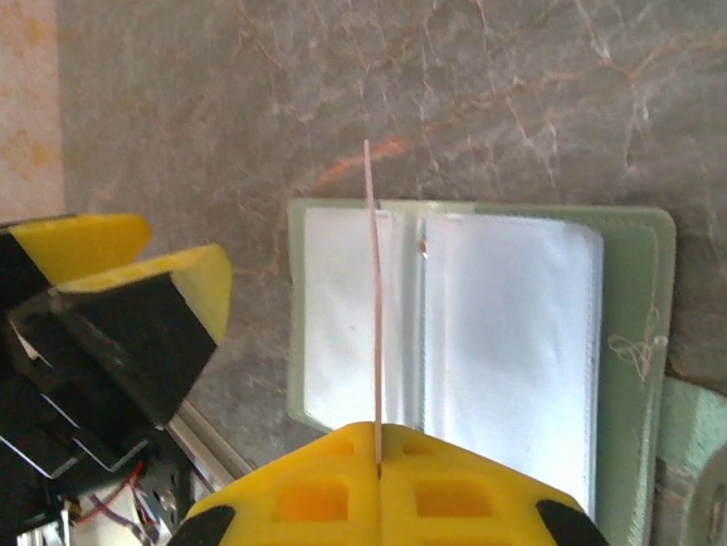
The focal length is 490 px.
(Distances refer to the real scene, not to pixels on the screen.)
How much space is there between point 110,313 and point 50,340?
1.8cm

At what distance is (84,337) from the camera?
0.160 meters

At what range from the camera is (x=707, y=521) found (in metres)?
0.116

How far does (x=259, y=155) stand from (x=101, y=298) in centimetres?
12.1

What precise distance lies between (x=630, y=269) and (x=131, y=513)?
50.3cm

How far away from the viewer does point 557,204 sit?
137mm

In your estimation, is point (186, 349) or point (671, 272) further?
point (186, 349)

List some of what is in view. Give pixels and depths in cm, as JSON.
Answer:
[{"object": "card holder", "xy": [627, 303], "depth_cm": 12.5}]

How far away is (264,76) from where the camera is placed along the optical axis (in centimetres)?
24.4

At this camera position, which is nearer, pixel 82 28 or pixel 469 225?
pixel 469 225

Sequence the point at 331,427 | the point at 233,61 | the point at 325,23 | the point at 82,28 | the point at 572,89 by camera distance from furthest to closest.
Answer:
1. the point at 82,28
2. the point at 233,61
3. the point at 331,427
4. the point at 325,23
5. the point at 572,89

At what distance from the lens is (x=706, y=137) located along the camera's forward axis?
0.355 ft

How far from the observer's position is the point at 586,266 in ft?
0.426

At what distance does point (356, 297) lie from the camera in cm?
20.4

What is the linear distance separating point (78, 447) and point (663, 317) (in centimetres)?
20.0

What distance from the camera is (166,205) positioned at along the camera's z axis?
358 millimetres

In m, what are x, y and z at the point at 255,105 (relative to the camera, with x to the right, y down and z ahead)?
(-0.055, -0.087, 0.253)

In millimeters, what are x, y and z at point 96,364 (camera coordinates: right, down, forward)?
(-89, 30, 167)
